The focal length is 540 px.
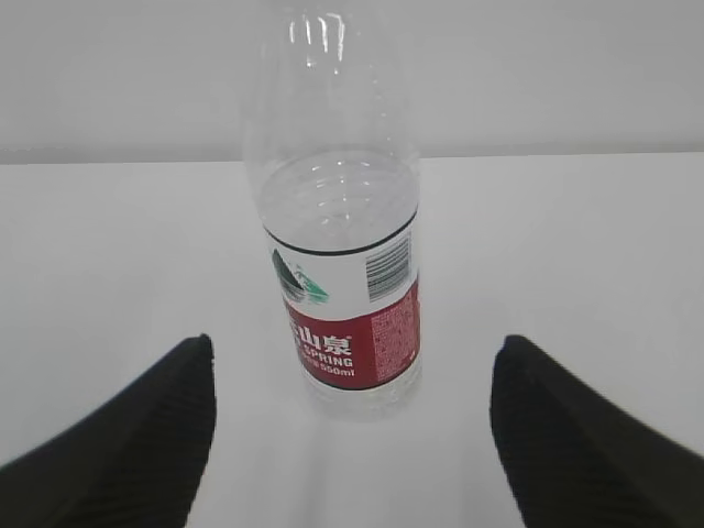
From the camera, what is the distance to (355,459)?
0.263m

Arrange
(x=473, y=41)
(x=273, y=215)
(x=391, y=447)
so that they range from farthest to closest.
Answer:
(x=473, y=41) → (x=391, y=447) → (x=273, y=215)

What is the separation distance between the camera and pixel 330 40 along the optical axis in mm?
402

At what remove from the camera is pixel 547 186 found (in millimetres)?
405

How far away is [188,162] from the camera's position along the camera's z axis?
1.573ft

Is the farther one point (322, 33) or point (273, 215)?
point (322, 33)

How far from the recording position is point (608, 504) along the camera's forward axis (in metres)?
0.073

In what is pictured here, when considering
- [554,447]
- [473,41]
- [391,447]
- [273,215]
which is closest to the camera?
[554,447]

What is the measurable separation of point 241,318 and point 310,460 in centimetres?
10.6

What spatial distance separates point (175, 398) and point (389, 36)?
0.358 metres

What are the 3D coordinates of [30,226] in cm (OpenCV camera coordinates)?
(-25.6, -1.4, 42.9)

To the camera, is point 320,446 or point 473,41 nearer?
point 320,446

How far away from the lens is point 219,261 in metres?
0.378

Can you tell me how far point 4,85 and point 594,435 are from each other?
53.3 cm

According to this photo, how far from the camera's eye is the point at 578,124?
0.436 m

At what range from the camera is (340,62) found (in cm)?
41.2

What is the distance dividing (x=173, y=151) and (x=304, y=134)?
12.8 centimetres

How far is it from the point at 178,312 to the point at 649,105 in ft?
1.236

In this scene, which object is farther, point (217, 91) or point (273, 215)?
point (217, 91)

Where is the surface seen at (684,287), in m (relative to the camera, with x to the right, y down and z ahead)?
(0.194, 0.025, 0.321)

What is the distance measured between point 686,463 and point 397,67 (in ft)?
1.249

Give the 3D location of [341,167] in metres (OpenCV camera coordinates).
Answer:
(-0.004, -0.026, 0.180)

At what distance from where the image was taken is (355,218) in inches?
7.30
